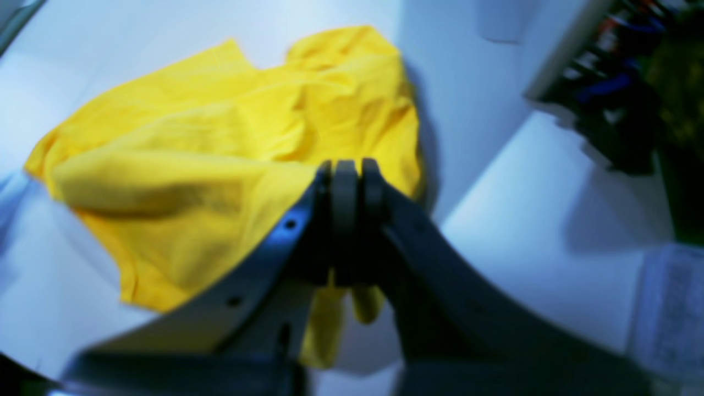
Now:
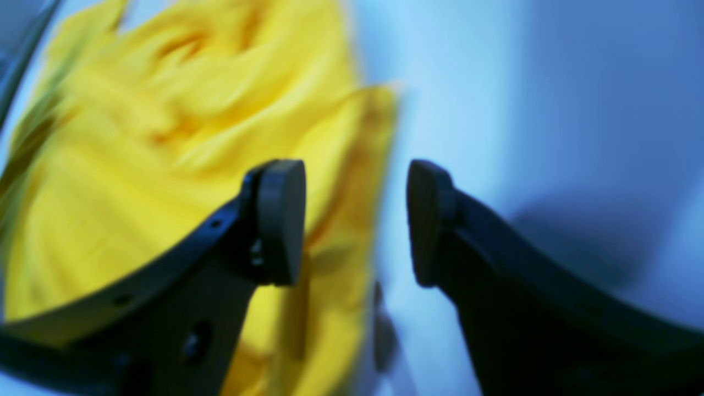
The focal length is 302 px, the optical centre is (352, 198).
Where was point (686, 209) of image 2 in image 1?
[441, 211]
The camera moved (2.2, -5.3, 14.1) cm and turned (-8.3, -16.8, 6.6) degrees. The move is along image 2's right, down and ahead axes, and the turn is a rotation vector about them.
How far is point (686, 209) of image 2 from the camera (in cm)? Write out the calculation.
Same point in image 1: (441, 211)
Lens distortion: too large to triangulate
Estimated depth: about 14.7 cm
